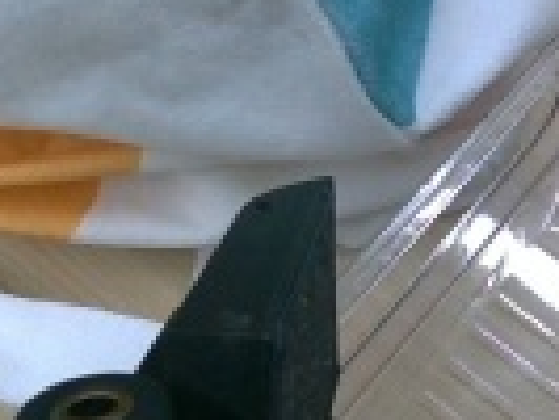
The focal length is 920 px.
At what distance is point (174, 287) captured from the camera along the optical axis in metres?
0.232

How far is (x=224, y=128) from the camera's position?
18.4 centimetres

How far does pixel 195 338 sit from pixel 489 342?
0.156 metres

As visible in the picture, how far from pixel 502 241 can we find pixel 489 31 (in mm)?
63

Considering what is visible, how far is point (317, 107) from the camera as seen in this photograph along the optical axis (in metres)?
0.176

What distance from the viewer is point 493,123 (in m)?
0.171

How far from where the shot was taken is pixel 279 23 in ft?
0.547

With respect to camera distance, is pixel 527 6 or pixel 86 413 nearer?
pixel 86 413

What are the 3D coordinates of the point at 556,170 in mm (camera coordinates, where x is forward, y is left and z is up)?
(236, -74, 11)

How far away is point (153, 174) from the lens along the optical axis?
209 millimetres

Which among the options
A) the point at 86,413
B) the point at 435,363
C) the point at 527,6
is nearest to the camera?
the point at 86,413

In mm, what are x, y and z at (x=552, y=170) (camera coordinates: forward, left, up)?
(236, -73, 11)

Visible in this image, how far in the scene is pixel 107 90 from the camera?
0.594 feet

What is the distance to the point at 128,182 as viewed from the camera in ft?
0.692

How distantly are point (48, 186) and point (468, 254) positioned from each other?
100 mm

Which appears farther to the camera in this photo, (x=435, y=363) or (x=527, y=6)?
(x=435, y=363)

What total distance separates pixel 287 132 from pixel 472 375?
0.077 m

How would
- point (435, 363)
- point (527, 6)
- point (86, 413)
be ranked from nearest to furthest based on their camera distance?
point (86, 413) → point (527, 6) → point (435, 363)

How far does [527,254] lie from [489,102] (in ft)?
0.170

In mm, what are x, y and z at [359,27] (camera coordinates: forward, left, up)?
(165, -15, 33)

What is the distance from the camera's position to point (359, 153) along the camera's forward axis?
185 mm

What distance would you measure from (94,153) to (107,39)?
36 millimetres

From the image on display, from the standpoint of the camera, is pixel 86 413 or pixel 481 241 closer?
pixel 86 413
